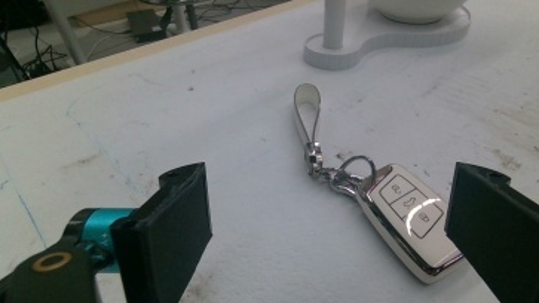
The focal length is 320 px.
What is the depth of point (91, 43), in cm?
179.7
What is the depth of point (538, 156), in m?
0.22
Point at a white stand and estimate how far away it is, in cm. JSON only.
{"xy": [336, 51], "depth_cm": 31.5}
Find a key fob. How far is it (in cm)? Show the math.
Pixel: (403, 207)
Edges: (377, 174), (453, 269)
Span in pixels = sqrt((453 - 377)^2 + (269 - 174)^2) = 122 px
True span ≈ 6.3 cm
Depth = focal length * true span / span in pixels = 320 * 6.3 / 122 = 16.5 cm
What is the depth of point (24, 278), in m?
0.06
